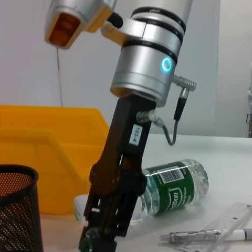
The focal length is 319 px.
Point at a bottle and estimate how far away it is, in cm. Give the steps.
Location: (172, 190)
Opposite edges: (161, 165), (172, 209)
Span in pixels = √((172 − 161)² + (209 − 165)²) = 45 px
Physical span ≈ 5.7 cm
Depth = focal length × physical span ÷ span in pixels = 319 × 5.7 ÷ 45 = 40.4 cm
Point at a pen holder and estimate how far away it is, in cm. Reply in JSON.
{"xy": [6, 210], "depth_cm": 25.8}
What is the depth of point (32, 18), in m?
0.687
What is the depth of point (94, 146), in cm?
51.9
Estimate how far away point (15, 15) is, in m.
0.628
